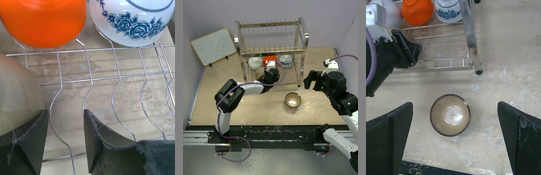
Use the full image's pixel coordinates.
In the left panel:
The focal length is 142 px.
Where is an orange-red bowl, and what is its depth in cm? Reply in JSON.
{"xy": [42, 18], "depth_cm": 15.0}
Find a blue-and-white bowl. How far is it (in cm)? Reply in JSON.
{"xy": [130, 18], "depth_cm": 16.4}
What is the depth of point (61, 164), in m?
0.19
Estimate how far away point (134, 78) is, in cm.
24.0
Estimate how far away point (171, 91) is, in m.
0.24
